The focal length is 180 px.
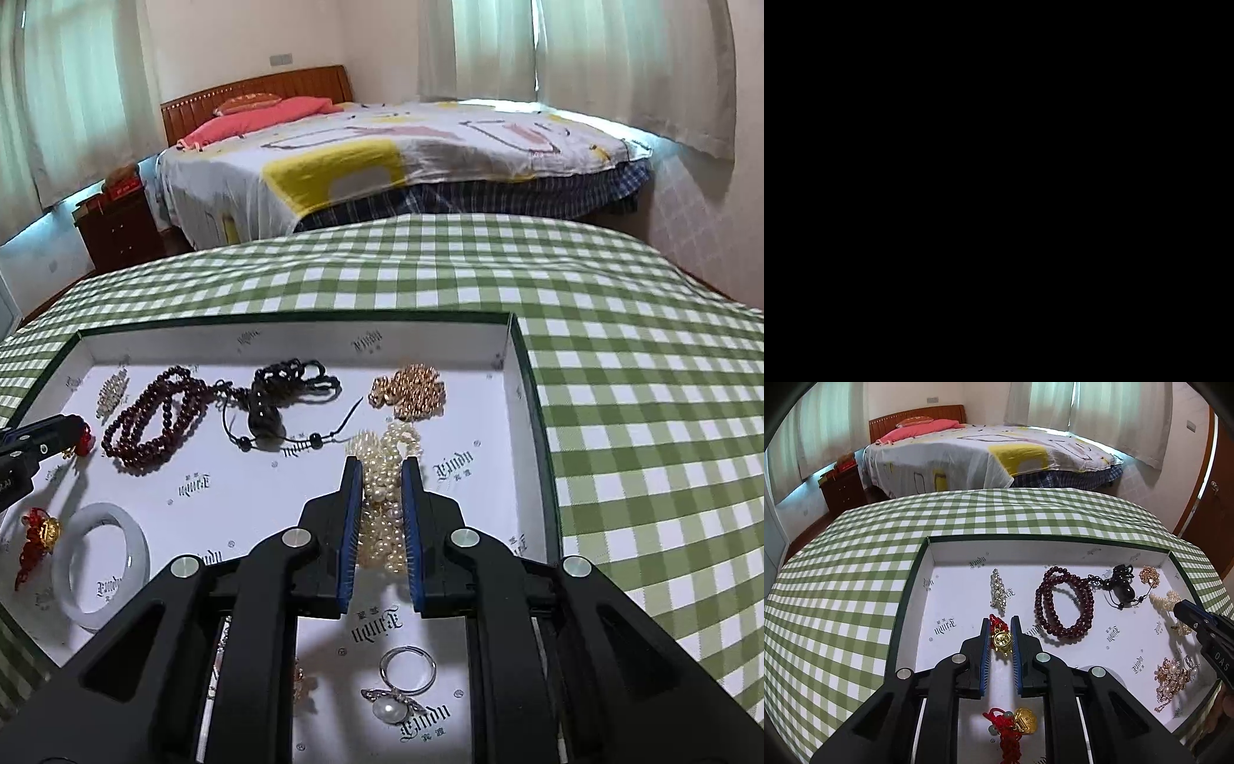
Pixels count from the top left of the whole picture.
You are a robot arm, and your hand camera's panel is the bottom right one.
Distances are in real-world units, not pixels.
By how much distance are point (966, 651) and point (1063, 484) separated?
682mm

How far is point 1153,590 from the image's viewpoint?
6.80 inches

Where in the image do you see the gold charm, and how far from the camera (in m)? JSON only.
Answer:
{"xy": [1001, 641], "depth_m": 0.124}

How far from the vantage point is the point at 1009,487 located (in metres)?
0.376

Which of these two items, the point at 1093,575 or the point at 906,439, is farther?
the point at 906,439

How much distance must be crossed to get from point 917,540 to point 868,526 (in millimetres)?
123

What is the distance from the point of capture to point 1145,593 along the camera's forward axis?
16.8 centimetres

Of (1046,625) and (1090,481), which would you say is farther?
(1090,481)

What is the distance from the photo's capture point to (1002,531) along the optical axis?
0.228 meters

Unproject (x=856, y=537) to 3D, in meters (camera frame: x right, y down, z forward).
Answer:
(-0.235, -0.066, 0.218)

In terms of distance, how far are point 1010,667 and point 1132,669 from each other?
0.371ft

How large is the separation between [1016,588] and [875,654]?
0.145 metres

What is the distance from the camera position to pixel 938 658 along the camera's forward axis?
12.2 centimetres

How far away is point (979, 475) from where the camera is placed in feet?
1.278

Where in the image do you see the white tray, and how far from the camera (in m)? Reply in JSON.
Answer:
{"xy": [917, 588], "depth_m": 0.139}

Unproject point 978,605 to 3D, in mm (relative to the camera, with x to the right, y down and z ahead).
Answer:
(-20, 23, 154)

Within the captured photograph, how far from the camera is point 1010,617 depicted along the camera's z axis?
14.8 cm

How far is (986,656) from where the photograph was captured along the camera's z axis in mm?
81

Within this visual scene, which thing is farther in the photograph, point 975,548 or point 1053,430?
point 1053,430
